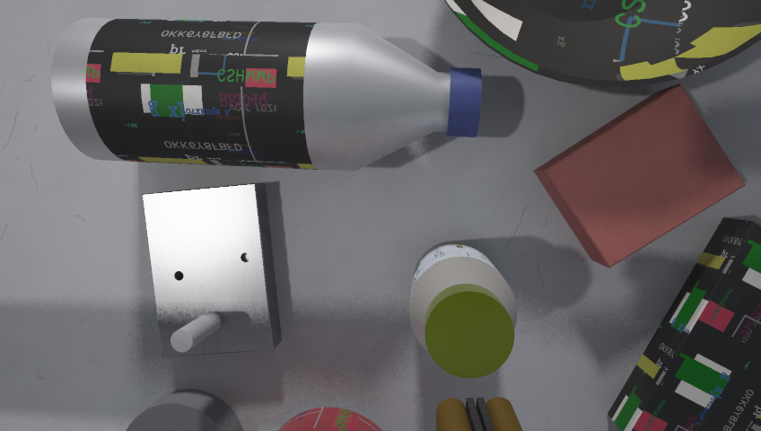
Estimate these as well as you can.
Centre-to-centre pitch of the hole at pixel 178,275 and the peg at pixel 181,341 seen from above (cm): 2.9
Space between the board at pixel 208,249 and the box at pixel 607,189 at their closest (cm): 13.9
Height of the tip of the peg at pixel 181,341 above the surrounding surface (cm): 3.3
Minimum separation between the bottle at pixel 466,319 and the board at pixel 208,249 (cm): 7.3
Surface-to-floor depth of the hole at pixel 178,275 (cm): 0.6
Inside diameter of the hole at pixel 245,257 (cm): 0.5
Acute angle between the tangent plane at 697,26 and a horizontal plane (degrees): 47
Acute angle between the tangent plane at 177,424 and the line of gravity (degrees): 90
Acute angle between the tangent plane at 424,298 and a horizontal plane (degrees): 67
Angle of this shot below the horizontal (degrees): 84
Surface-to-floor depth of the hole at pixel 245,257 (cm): 0.3
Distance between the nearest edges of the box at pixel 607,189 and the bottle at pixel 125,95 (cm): 3.5
